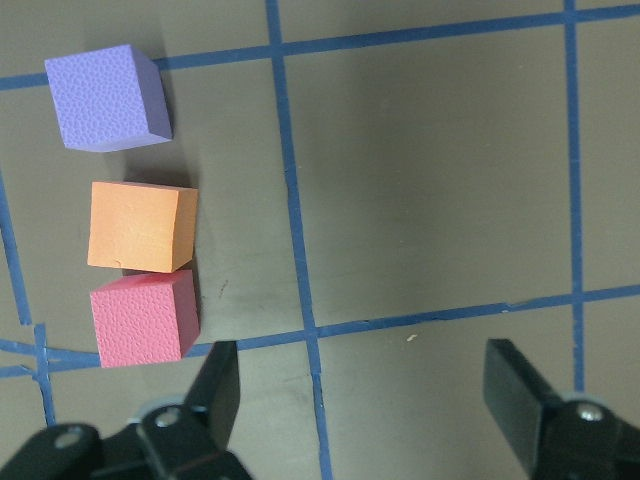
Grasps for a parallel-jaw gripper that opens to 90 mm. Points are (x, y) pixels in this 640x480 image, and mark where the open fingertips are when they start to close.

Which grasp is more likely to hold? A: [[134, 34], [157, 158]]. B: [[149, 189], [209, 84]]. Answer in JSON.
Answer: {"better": "A", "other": "slips"}

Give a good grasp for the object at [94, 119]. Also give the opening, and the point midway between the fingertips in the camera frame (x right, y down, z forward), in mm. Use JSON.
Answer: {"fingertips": [[110, 40], [131, 161]], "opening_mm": 86, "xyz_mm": [-150, -99, 339]}

